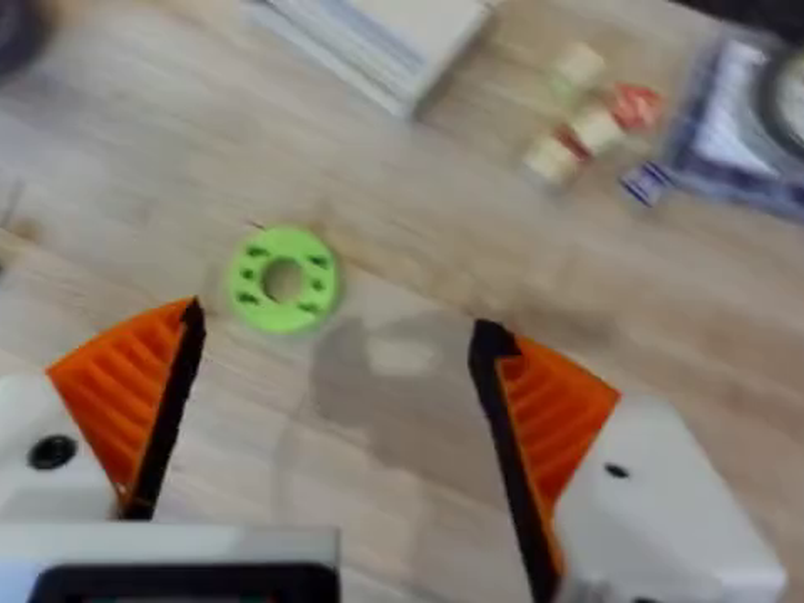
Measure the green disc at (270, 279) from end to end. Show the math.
Real size: about 8.8 cm
Opposite edges: (228, 279), (337, 279)
Size in the image = 337 - 228 = 109 px
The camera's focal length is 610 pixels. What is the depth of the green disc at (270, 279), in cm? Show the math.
Depth = focal length * real size / size in the image = 610 * 8.8 / 109 = 49.2 cm
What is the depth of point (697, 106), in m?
0.471
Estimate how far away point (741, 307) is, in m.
0.491
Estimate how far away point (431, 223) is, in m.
0.511
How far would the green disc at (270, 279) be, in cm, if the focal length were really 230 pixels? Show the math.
Depth = focal length * real size / size in the image = 230 * 8.8 / 109 = 18.6 cm
